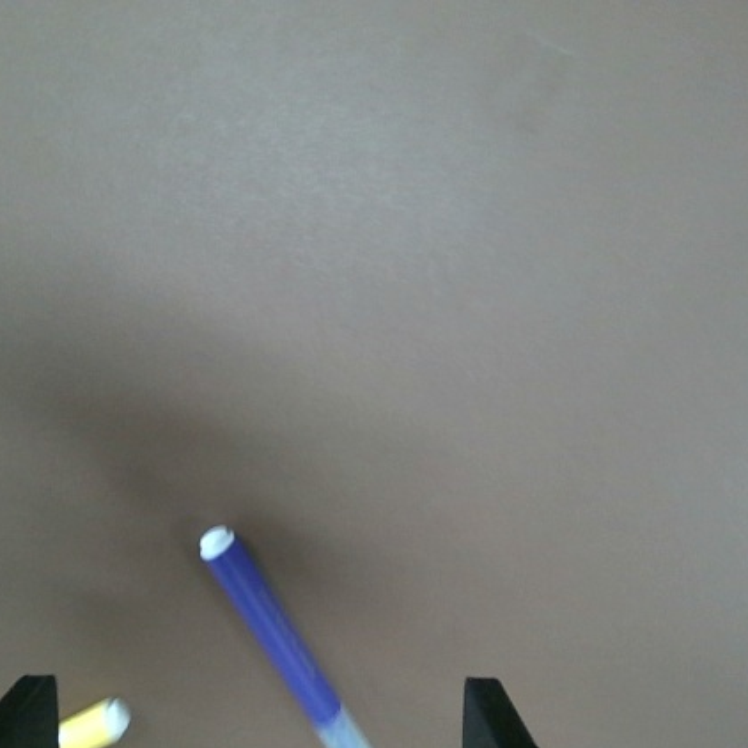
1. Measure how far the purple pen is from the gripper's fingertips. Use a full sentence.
The gap from the gripper tips to the purple pen is around 12.0cm.
